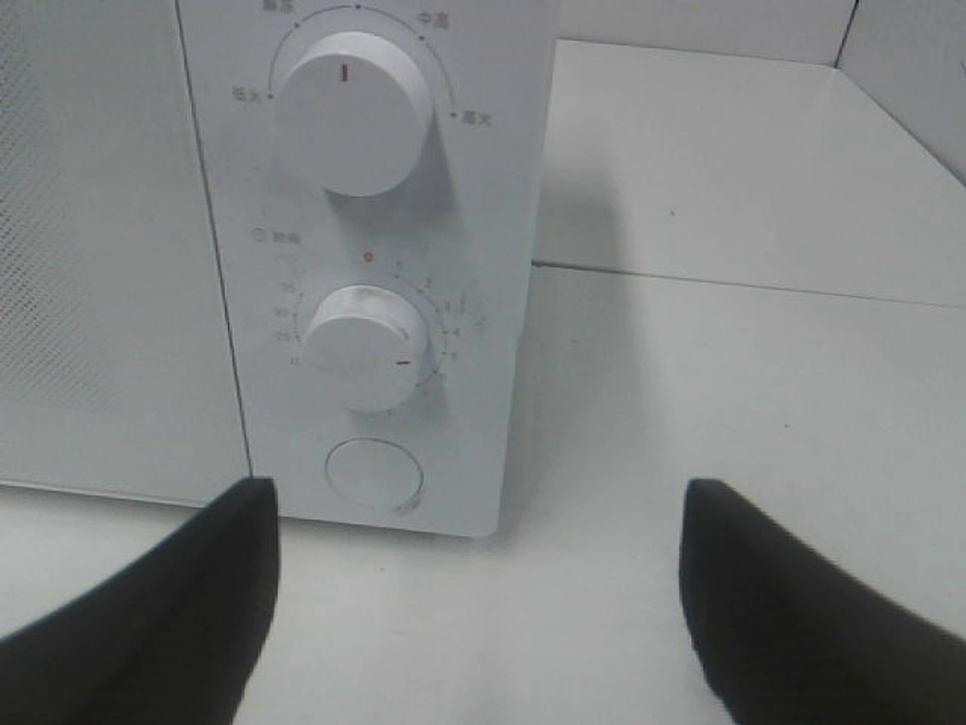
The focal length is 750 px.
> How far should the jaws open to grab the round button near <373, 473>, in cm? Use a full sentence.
The round button near <373, 473> is roughly 3.6 centimetres across.
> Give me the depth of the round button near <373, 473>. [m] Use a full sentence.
The round button near <373, 473> lies at roughly 0.278 metres from the camera.
